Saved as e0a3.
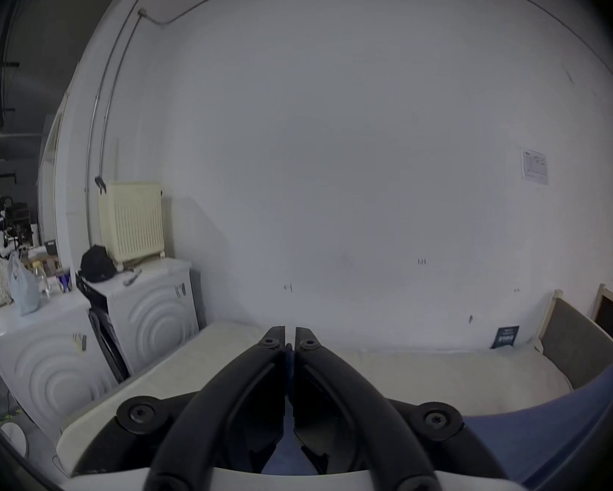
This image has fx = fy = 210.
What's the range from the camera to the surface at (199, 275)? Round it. I'd estimate 50 inches.
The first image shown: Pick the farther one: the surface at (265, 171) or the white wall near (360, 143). It's the surface at (265, 171).
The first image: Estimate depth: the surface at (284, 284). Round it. The surface at (284, 284) sits about 43 inches away.
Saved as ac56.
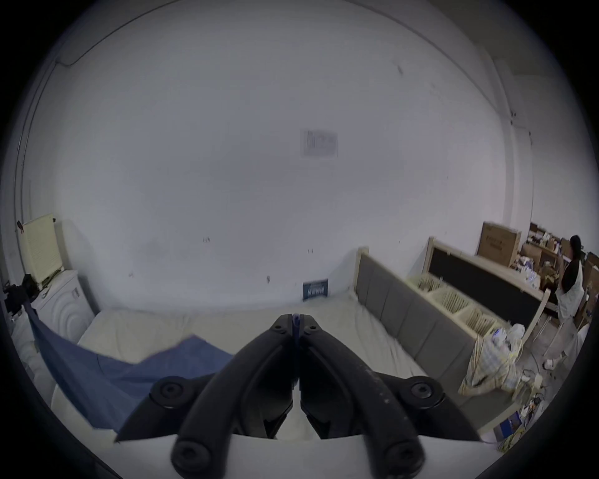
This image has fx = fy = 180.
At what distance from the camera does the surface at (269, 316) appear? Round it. Roughly 39 inches from the viewpoint.
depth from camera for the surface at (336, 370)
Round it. Maybe 2 inches.
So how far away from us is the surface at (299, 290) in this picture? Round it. I'd estimate 45 inches.
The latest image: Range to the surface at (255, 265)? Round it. Approximately 40 inches.
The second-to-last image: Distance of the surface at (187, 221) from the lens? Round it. The camera is 49 inches from the surface at (187, 221).
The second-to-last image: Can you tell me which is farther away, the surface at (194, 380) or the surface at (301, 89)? The surface at (301, 89), by depth.
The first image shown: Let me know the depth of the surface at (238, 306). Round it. It's about 48 inches away.
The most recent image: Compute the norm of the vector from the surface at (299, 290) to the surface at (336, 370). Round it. I'd say 45 inches.
